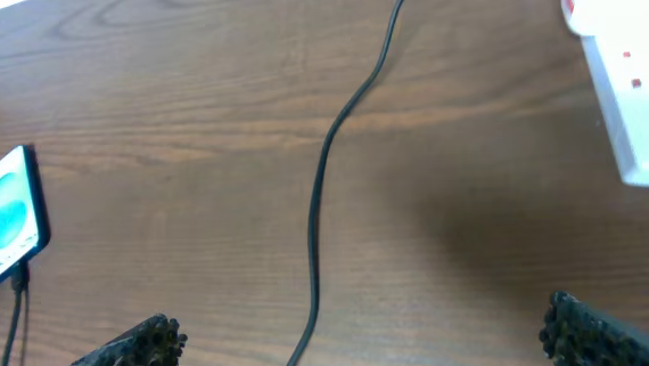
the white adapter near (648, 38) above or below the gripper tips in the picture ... above
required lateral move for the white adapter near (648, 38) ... right
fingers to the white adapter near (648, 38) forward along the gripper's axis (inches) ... 7
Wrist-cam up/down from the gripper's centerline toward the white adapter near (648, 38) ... up
